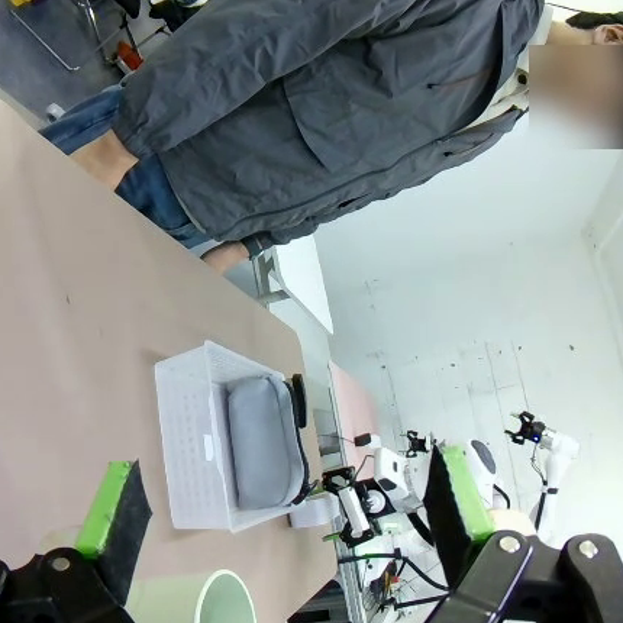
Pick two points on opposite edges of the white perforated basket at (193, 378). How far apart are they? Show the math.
Physical span ≈ 20.9 cm
Opposite edges: (216, 346), (230, 531)
Span in pixels = √((230 - 216)² + (531 - 346)²) = 186 px
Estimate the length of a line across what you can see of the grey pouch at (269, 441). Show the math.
Physical span ≈ 9.6 cm
Opposite edges: (231, 444), (299, 440)
Span in pixels = √((299 - 231)² + (444 - 440)²) = 68 px
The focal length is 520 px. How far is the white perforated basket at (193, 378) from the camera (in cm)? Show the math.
Distance from the camera = focal length · physical span / span in pixels = 520 · 20.9 / 186 = 58.4 cm
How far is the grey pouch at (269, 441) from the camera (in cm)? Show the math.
Distance from the camera = focal length · physical span / span in pixels = 520 · 9.6 / 68 = 73.4 cm
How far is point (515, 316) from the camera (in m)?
3.463
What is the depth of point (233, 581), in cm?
31.6
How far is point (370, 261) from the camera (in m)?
3.774
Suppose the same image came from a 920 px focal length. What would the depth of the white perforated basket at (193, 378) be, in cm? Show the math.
Distance from the camera = focal length · physical span / span in pixels = 920 · 20.9 / 186 = 103.4 cm
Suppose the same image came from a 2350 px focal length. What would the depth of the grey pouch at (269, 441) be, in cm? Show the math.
Distance from the camera = focal length · physical span / span in pixels = 2350 · 9.6 / 68 = 331.8 cm
